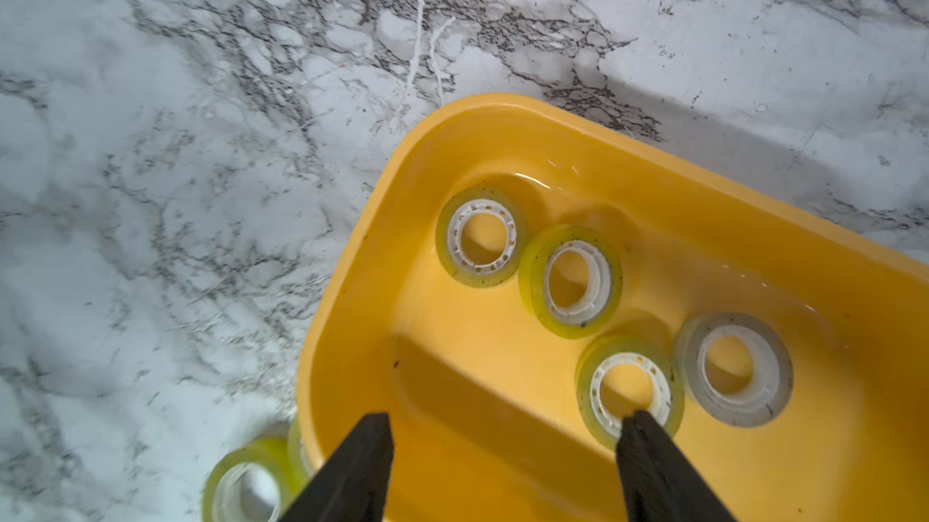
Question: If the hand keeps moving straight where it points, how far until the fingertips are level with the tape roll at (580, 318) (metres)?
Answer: 0.094 metres

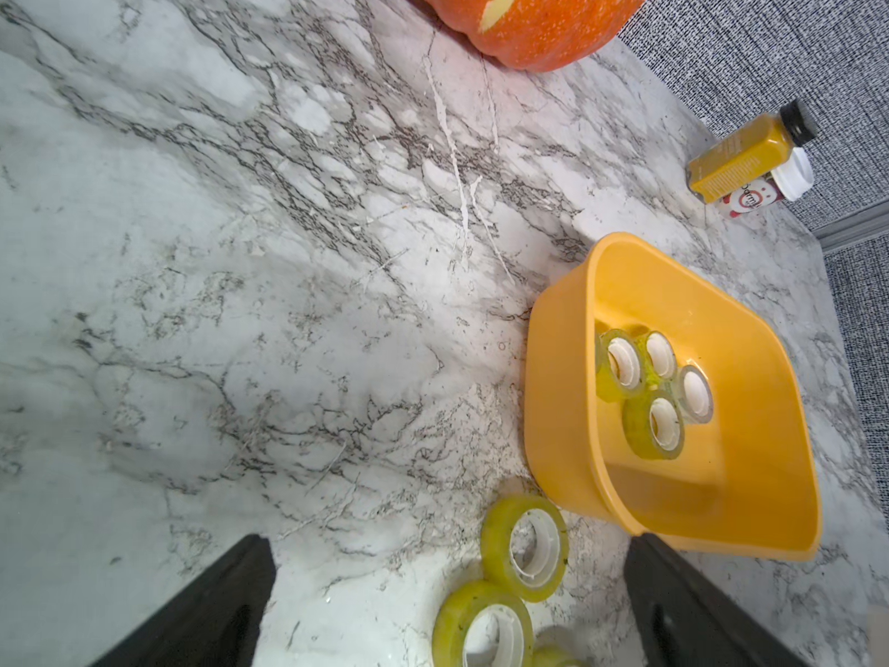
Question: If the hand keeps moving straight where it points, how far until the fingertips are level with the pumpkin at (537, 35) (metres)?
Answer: 0.242 metres

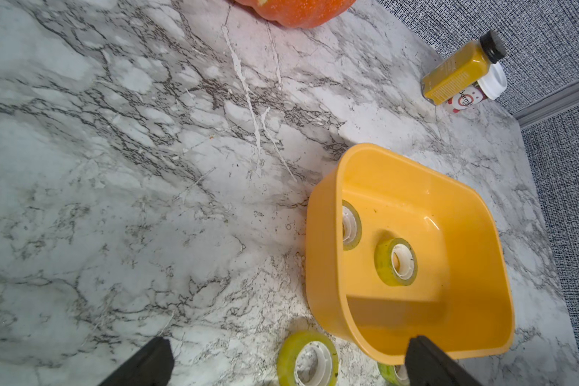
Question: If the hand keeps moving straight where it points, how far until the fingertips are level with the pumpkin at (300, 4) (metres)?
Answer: 0.223 metres

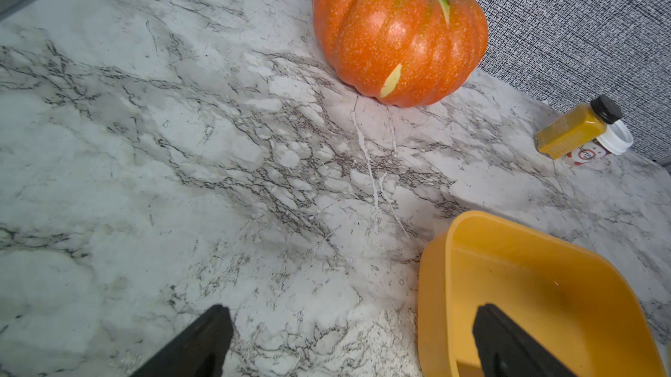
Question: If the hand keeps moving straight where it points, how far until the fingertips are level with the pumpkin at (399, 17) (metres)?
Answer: 0.227 metres

